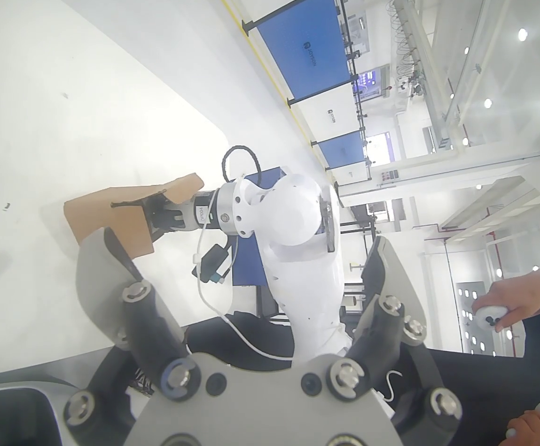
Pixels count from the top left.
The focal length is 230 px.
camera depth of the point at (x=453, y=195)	6.3 m
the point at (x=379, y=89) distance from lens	5.8 m
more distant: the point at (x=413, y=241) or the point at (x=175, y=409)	the point at (x=413, y=241)
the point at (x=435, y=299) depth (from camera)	6.2 m
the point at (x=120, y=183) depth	0.4 m
